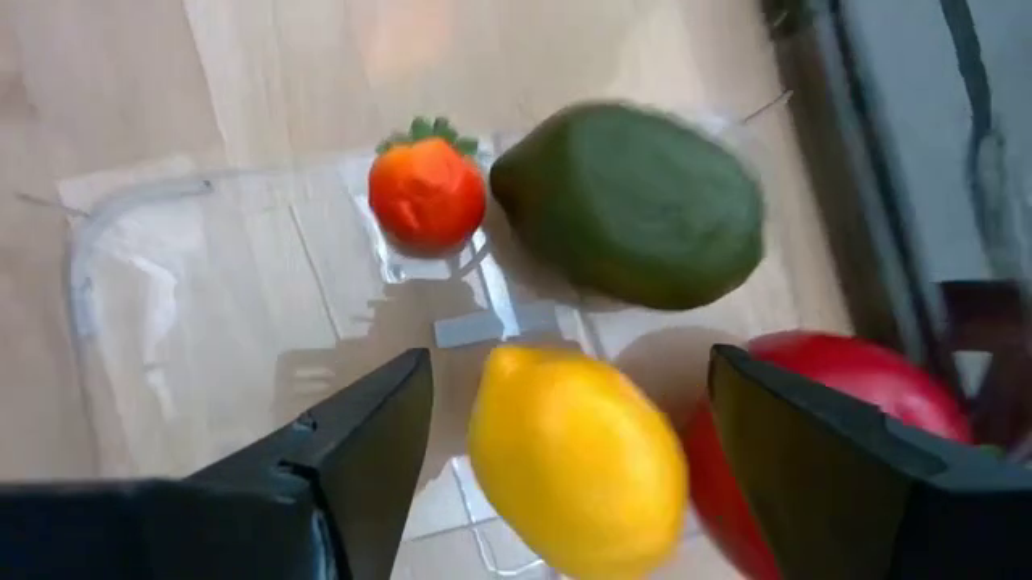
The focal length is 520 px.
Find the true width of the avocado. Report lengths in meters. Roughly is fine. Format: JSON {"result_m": 0.07}
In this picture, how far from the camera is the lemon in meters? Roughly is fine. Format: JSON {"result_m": 0.11}
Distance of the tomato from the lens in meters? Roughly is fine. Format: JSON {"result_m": 0.11}
